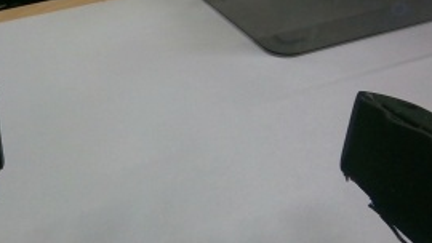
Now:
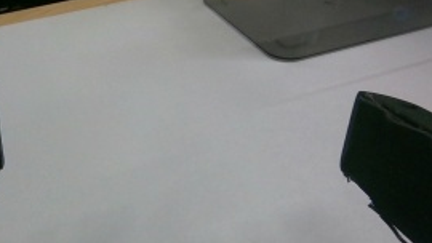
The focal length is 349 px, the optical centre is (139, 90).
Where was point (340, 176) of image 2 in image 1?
[339, 175]
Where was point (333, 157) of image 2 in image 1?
[332, 155]
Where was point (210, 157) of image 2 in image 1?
[208, 154]
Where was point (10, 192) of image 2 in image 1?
[9, 190]
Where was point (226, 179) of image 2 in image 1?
[225, 176]
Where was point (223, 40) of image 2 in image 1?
[221, 36]
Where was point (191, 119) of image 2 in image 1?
[189, 115]
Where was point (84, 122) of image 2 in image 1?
[81, 119]
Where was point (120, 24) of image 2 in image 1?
[118, 21]
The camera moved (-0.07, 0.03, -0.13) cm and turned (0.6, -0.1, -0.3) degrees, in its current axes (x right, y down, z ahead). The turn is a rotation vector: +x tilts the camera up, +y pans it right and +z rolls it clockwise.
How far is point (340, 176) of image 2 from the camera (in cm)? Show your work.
Match in image 1: (339, 175)
Lens distortion: small
Corrected for the turn = (339, 175) rotated by (-0.6, 0.1, 0.3) degrees = (340, 180)
Shift in y = 180 − 176 = 4 px, too small to triangulate
Depth ≈ 19.3 cm
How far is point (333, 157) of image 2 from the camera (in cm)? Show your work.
Match in image 1: (332, 155)
Lens distortion: small
Corrected for the turn = (332, 155) rotated by (-0.6, 0.1, 0.3) degrees = (333, 160)
Shift in y = 160 − 157 = 3 px, too small to triangulate
Depth ≈ 20.4 cm
